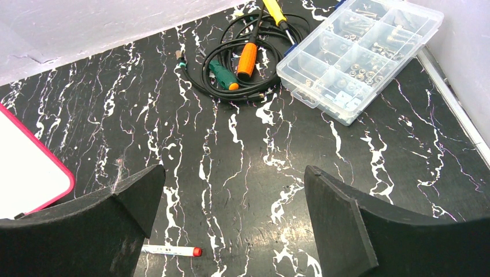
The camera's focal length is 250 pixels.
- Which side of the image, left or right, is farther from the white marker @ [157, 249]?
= right
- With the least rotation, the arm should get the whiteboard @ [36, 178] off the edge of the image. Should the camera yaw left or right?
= right
